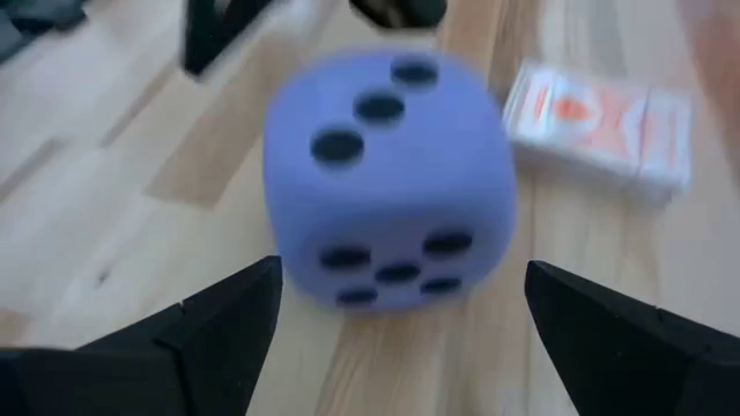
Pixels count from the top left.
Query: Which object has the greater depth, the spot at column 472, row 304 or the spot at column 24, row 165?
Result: the spot at column 24, row 165
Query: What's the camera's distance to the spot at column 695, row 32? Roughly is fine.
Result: about 27 cm
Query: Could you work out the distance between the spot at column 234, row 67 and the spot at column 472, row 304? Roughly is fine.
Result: about 23 cm
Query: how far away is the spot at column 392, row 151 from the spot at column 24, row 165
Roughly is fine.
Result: about 25 cm
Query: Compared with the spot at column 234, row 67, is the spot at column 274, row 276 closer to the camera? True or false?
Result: true
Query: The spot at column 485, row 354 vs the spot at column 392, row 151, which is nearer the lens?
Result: the spot at column 392, row 151
